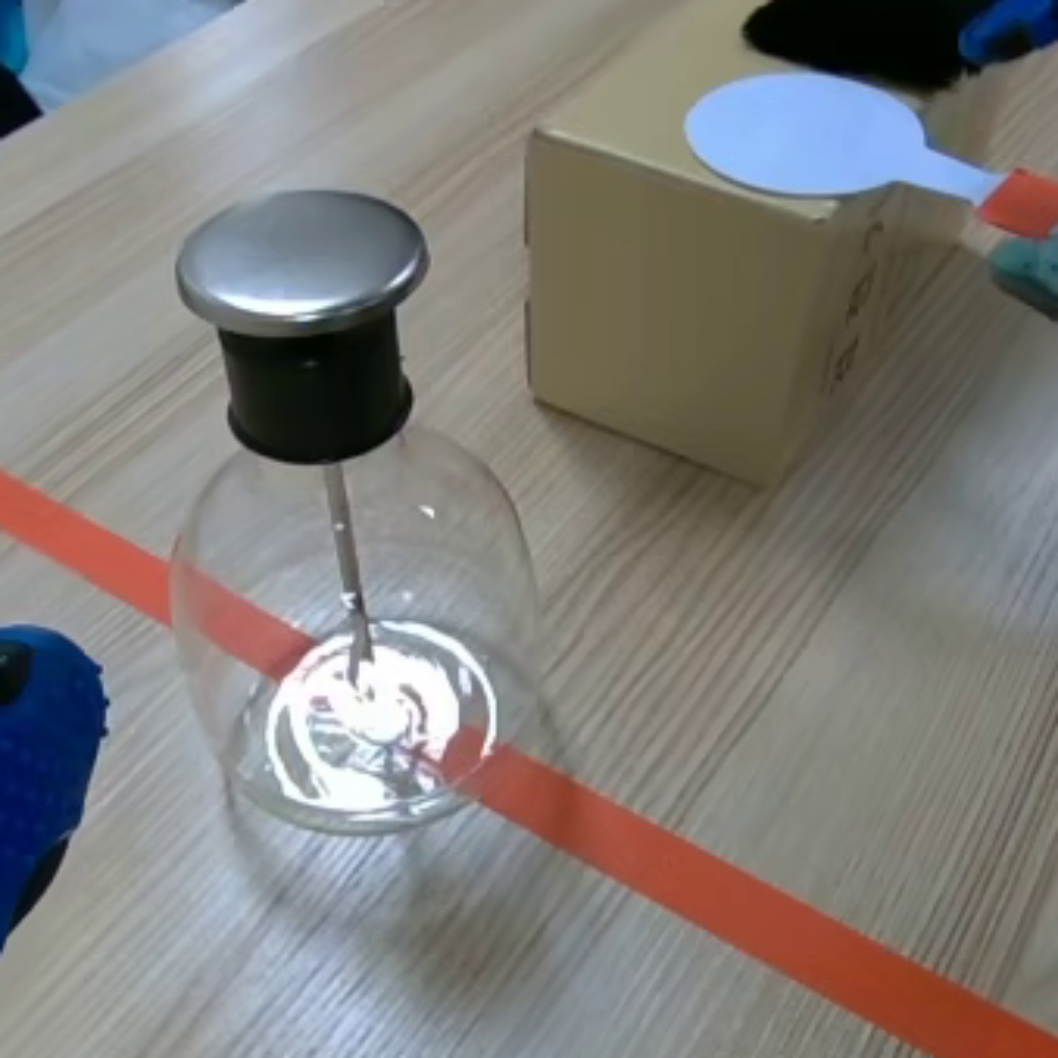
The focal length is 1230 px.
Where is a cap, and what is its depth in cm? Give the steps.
Pixel: (301, 276)
Edges: (302, 191), (302, 463)
Size in pixels = 463 − 191 = 272 px
Physical size ≈ 5.5 cm
Distance from the camera = focal length × physical size / size in pixels = 1230 × 5.5 / 272 = 24.9 cm
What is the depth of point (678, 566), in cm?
39.0
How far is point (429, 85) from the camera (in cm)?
60.3
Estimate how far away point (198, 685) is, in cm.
30.9
